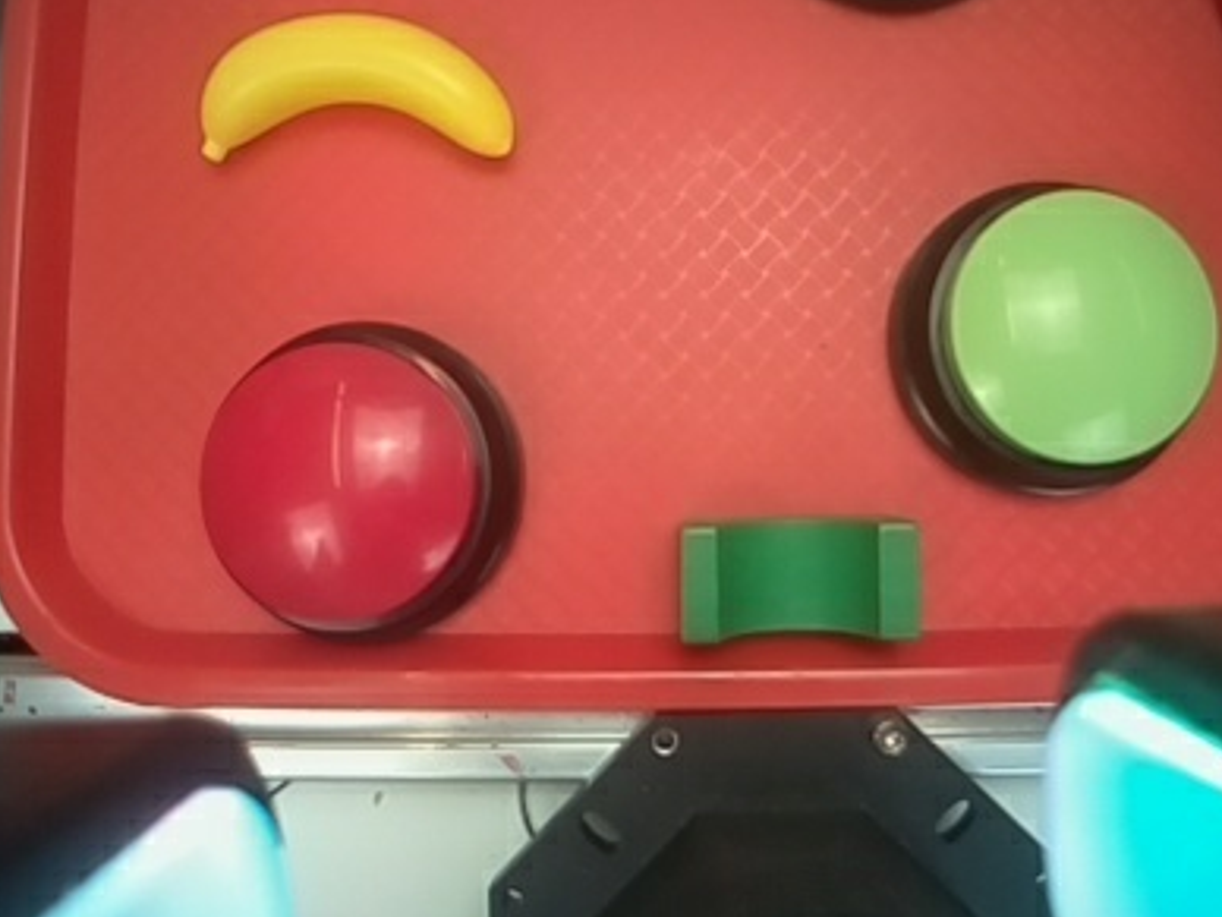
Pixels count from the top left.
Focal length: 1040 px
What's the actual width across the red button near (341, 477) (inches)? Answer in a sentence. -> Side to side, the width of the red button near (341, 477) is about 2.8 in.
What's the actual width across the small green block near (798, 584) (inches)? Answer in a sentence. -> Side to side, the width of the small green block near (798, 584) is about 1.1 in.
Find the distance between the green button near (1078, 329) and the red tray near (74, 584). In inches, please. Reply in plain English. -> Straight-line distance, the green button near (1078, 329) to the red tray near (74, 584): 10.9 in.
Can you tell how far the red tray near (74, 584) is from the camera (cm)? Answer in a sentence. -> Looking through the camera, the red tray near (74, 584) is about 28.1 cm away.
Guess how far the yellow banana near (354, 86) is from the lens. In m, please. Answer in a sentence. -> Looking through the camera, the yellow banana near (354, 86) is about 0.283 m away.
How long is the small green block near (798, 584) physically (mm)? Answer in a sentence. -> Along its longest axis, the small green block near (798, 584) measures 62 mm.
